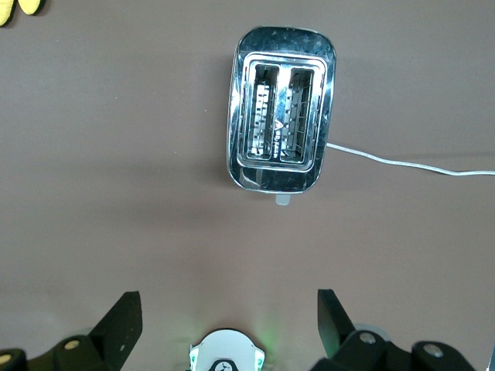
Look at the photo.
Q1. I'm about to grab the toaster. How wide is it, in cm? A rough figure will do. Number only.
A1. 15

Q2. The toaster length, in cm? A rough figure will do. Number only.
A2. 24

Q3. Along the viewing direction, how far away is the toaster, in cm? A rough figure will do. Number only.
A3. 45

